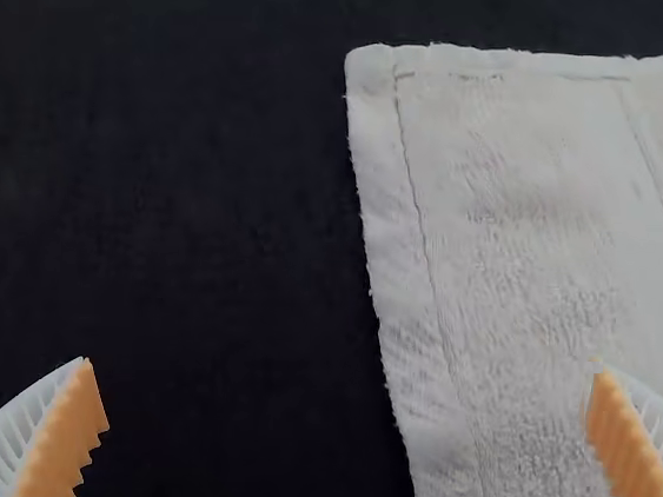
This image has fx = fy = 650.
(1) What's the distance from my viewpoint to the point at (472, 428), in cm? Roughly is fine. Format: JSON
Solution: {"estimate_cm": 13}
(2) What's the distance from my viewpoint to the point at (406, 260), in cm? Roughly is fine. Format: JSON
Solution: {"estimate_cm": 15}
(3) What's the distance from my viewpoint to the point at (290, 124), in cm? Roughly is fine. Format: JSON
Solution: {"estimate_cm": 17}
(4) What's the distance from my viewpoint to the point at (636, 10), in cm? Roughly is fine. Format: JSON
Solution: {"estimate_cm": 19}
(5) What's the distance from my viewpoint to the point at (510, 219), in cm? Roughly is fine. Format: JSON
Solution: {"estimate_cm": 15}
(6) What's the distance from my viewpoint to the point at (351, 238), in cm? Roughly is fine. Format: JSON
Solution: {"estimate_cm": 15}
